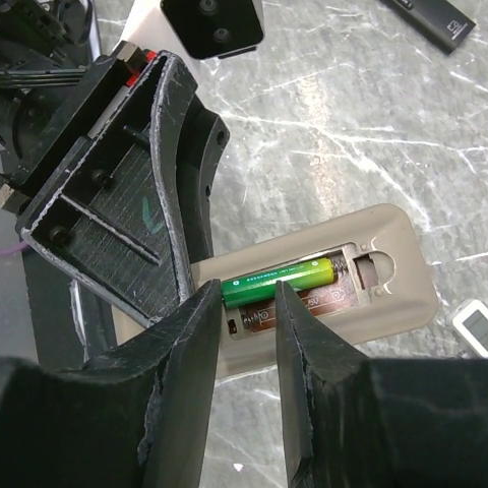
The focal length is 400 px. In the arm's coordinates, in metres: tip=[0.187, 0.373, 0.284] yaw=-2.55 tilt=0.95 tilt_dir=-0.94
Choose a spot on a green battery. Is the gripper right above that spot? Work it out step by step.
Green battery: at (306, 275)
Spot straight below the gripper: (247, 291)
Gap right in the picture ≈ 0.022 m
Gap up in the picture ≈ 0.007 m
Picture right, in the arm's axes = (cos(yaw), sin(yaw)) = (cos(-2.55), sin(-2.55)) = (-0.830, -0.558)
Picture up, in the arm's axes = (-sin(yaw), cos(yaw)) = (0.558, -0.830)
Move = gap right × picture right + gap up × picture up = 0.022 × (-0.830, -0.558) + 0.007 × (0.558, -0.830) = (-0.014, -0.018) m
Goal = tip + move = (0.187, 0.373) + (-0.014, -0.018) = (0.173, 0.355) m
Distance to move = √((-0.014)² + (-0.018)²) = 0.023 m
Lined up (within 0.02 m)? 0.023 ≥ 0.02, so no
